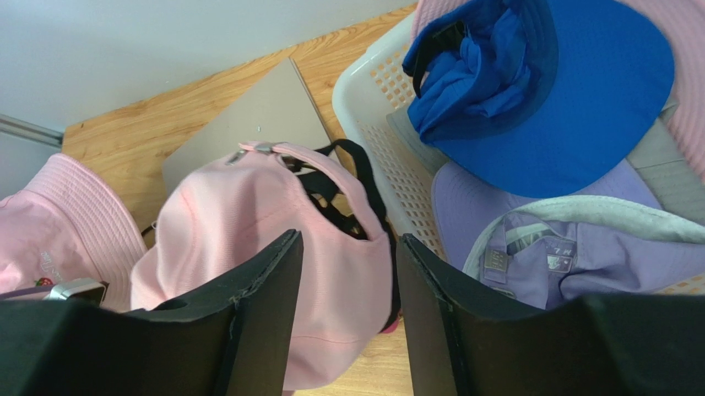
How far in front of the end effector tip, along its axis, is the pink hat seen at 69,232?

157 mm

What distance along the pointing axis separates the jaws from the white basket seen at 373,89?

261 mm

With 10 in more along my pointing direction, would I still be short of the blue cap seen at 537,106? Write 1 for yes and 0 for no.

0

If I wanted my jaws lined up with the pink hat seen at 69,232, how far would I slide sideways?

left 341 mm

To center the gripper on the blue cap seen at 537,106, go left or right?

right

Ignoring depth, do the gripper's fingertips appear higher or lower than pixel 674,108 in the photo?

lower

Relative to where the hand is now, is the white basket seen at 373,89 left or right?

right

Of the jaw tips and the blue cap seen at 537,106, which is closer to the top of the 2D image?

the blue cap seen at 537,106

